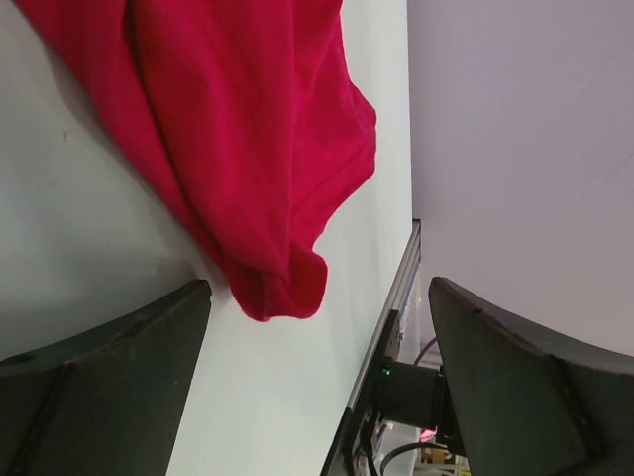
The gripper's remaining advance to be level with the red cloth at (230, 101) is 1.6 inches.
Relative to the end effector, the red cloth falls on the left.
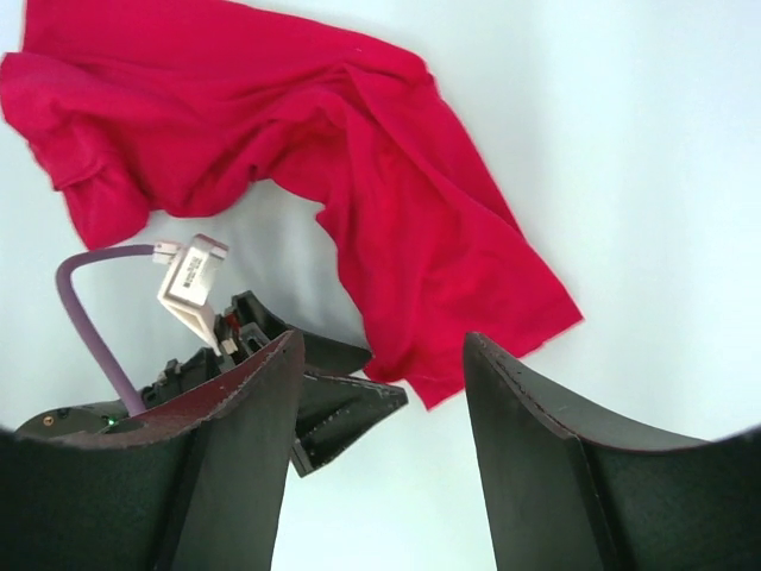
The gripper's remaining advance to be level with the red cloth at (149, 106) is 11.0 inches.
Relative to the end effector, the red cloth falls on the left.
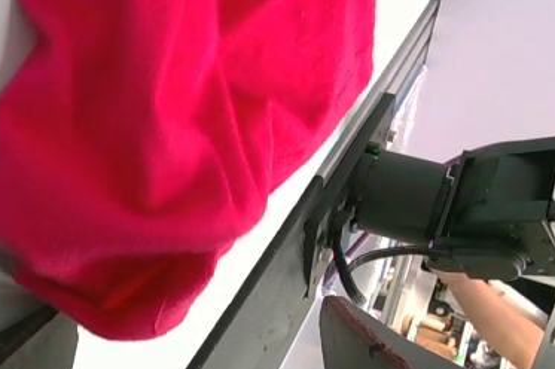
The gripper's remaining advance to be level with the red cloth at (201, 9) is 1.1 inches.
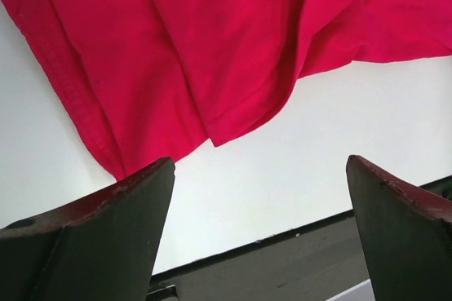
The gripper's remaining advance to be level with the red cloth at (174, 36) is 3.5 inches.
